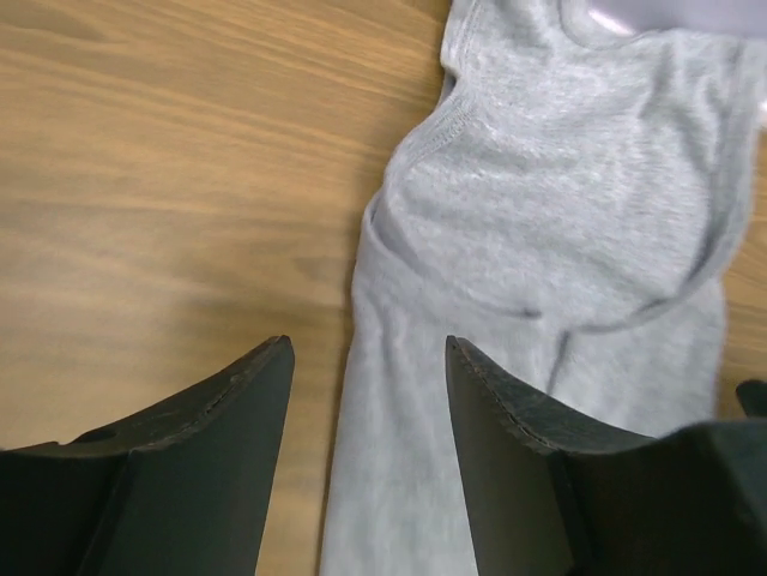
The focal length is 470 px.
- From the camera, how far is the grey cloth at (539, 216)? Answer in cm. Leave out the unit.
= 23.2
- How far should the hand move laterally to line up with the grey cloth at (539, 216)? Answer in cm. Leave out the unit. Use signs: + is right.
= +8.2
